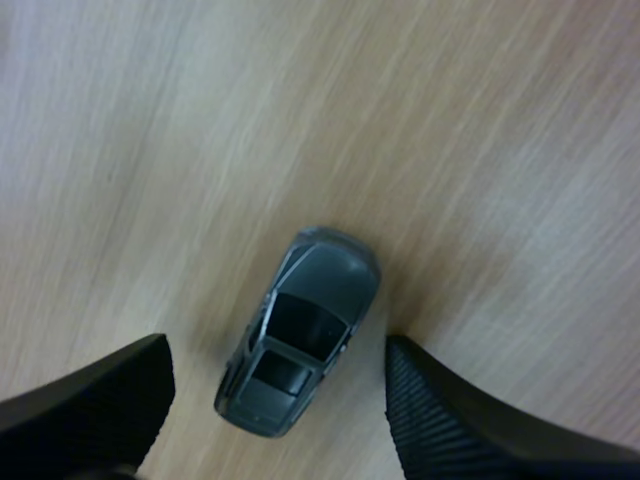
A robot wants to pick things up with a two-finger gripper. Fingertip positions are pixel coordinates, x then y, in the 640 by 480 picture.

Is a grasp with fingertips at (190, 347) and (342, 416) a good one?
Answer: Yes

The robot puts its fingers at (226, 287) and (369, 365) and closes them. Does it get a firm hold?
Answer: Yes

